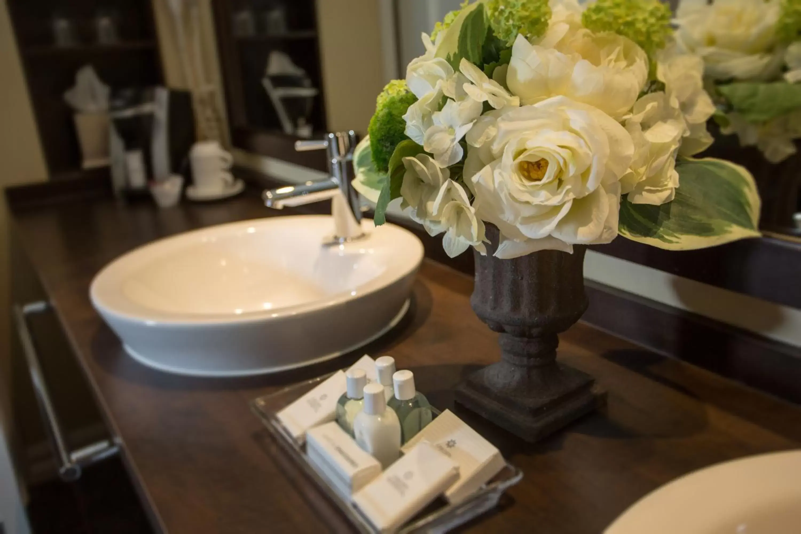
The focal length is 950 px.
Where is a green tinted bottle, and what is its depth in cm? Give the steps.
Location: (409, 405)
Edge pixels: (401, 370), (416, 435)
Apparent size = √((416 - 401)² + (435 - 370)²) = 67 px
Actual size ≈ 6.0 cm
Distance = focal length · actual size / apparent size = 950 · 6.0 / 67 = 85.1 cm
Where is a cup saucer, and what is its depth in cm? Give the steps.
Location: (215, 193)
Edge pixels: (187, 196), (244, 187)
Apparent size = √((244 - 187)² + (196 - 187)²) = 58 px
Actual size ≈ 12.1 cm
Distance = focal length · actual size / apparent size = 950 · 12.1 / 58 = 198.2 cm
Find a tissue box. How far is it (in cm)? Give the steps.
Location: (93, 138)
Edge pixels: (90, 113), (95, 167)
Apparent size = √((95 - 90)² + (167 - 113)²) = 54 px
Actual size ≈ 12.6 cm
Distance = focal length · actual size / apparent size = 950 · 12.6 / 54 = 221.7 cm
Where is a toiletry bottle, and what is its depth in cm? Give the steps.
Location: (378, 427)
Edge pixels: (368, 383), (386, 467)
Apparent size = √((386 - 368)² + (467 - 383)²) = 86 px
Actual size ≈ 7.6 cm
Distance = focal length · actual size / apparent size = 950 · 7.6 / 86 = 84.0 cm
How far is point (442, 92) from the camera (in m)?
0.805
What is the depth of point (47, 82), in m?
2.147
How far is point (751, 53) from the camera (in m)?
0.967
